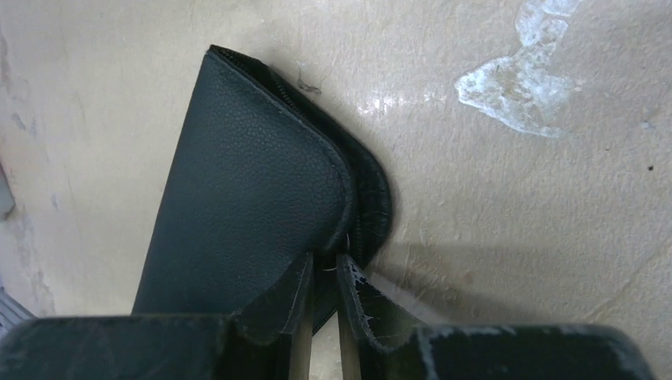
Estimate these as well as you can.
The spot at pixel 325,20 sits 143 millimeters from the camera.
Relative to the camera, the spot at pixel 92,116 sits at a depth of 275 millimeters.
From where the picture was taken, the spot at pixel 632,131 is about 96 millimeters away.
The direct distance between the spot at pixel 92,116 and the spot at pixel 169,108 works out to 104 millimeters.
